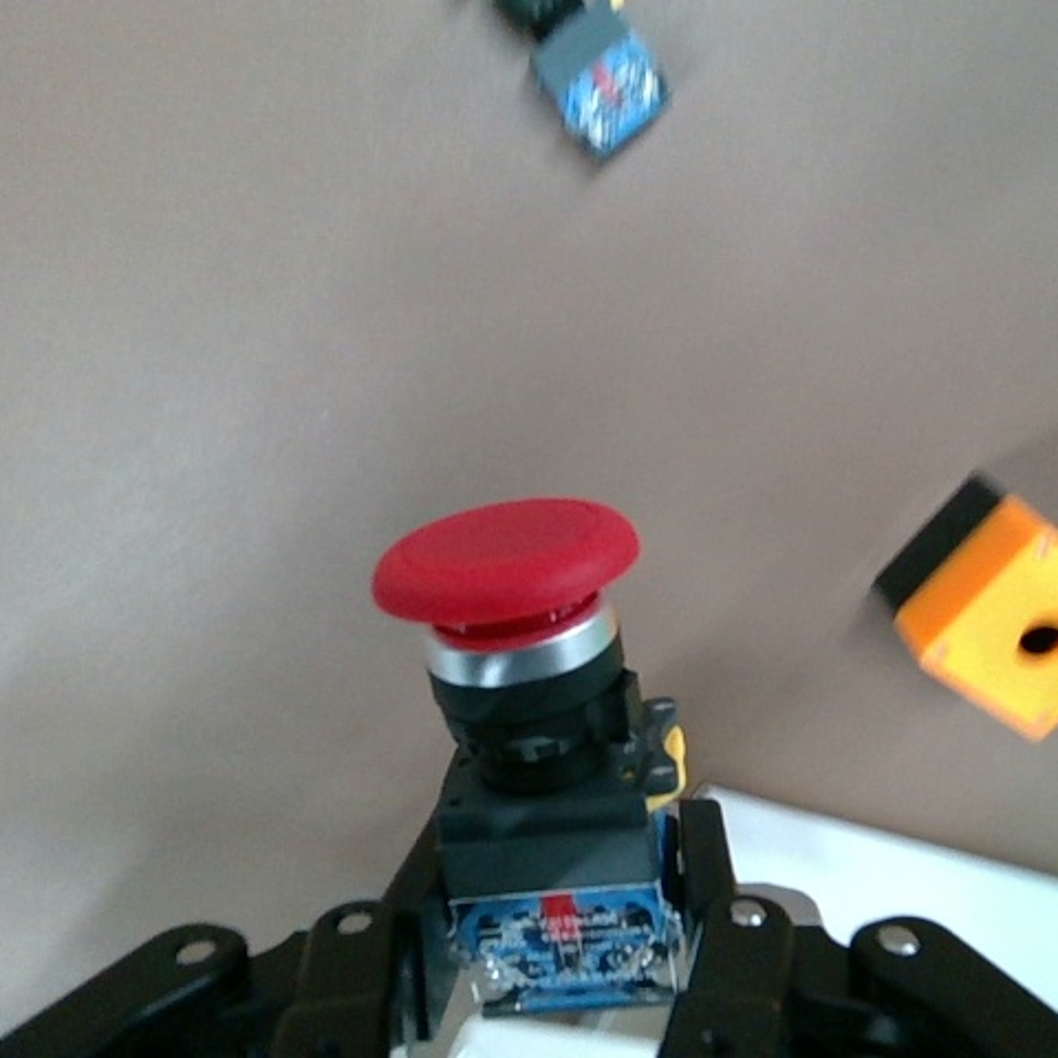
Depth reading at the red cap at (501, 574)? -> 11.9 cm
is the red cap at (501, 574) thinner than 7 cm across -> Yes
